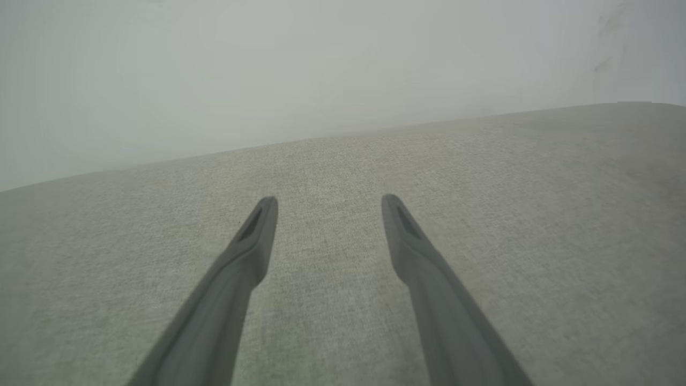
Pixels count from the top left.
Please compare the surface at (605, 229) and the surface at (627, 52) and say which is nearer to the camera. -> The surface at (605, 229).
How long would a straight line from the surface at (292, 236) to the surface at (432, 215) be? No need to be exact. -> 96 millimetres.
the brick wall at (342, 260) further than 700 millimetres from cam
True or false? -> Brick wall not visible.
